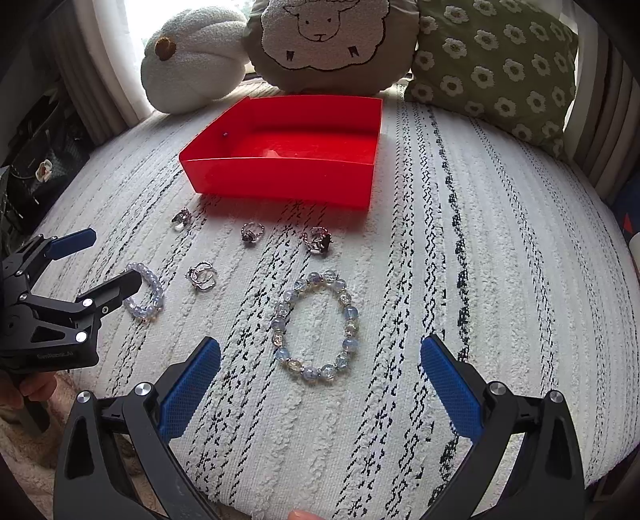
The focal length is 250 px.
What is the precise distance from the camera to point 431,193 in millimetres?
234

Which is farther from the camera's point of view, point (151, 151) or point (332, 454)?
point (151, 151)

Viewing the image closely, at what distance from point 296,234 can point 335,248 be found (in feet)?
0.125

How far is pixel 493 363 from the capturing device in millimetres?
137

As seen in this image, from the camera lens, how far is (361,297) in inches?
6.97

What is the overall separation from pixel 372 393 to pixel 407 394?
2.3cm

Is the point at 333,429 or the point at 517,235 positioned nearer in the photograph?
the point at 333,429

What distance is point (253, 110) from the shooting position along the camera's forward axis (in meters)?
0.313

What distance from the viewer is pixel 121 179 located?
0.332m

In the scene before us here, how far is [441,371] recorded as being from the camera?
3.25 inches

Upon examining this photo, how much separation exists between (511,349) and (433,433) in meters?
0.090

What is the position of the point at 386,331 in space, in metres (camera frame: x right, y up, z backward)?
(0.047, -0.045, -0.162)

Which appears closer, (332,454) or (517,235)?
(332,454)

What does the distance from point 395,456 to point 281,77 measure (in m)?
0.585

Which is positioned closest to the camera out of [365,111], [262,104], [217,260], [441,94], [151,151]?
[217,260]

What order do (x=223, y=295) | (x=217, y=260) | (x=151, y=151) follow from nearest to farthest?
(x=223, y=295) < (x=217, y=260) < (x=151, y=151)

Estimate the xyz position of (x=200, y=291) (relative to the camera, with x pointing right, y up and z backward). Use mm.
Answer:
(-99, -22, -190)

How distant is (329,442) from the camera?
0.406 feet

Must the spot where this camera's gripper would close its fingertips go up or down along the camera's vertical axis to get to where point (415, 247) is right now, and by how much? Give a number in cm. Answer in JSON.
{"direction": "up", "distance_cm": 5.2}

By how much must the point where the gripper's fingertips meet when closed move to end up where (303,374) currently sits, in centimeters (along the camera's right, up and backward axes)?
(-1.1, -3.2, -1.7)

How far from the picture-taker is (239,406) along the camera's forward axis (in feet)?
0.456

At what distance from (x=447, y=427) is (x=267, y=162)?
247 mm

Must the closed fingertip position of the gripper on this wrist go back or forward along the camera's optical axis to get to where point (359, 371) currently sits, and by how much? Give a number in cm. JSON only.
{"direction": "forward", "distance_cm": 1.9}

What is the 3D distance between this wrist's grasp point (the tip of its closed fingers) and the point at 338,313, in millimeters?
45

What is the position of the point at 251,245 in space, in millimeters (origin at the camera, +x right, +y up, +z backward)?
(-59, 18, -211)

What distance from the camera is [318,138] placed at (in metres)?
0.302

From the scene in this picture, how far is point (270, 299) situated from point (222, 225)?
0.099m
